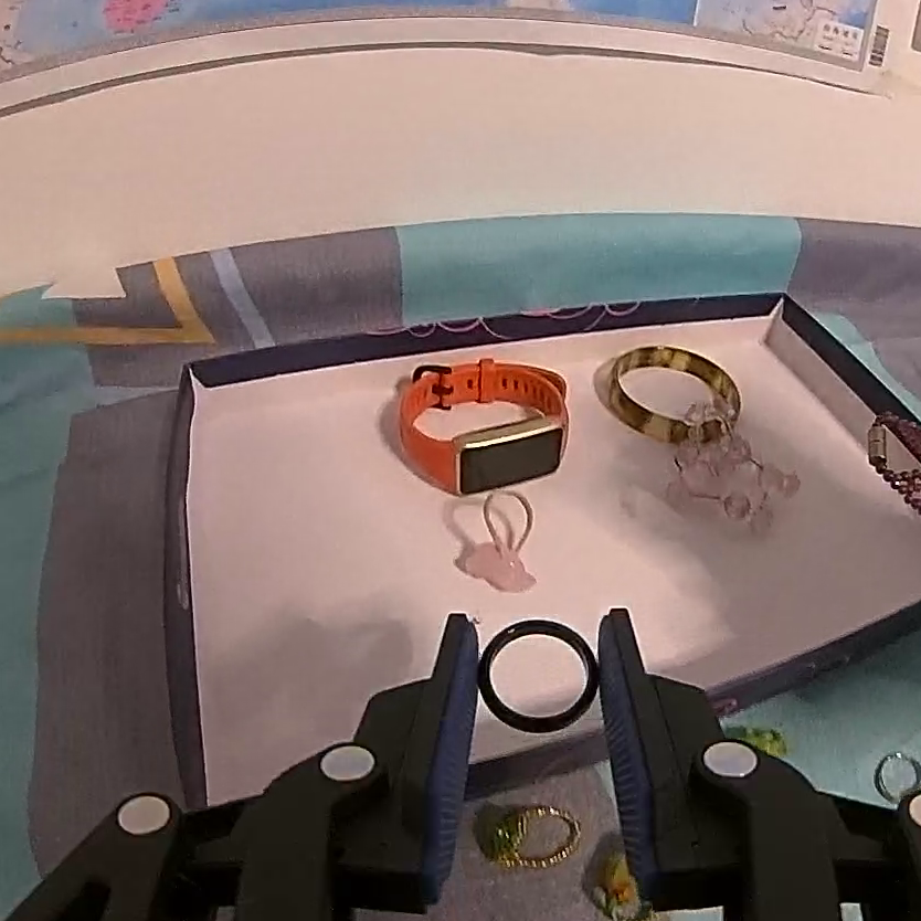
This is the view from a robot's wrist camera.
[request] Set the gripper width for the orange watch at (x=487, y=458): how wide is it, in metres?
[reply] About 0.062 metres.
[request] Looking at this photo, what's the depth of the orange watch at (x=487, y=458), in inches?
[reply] About 9.5 inches.
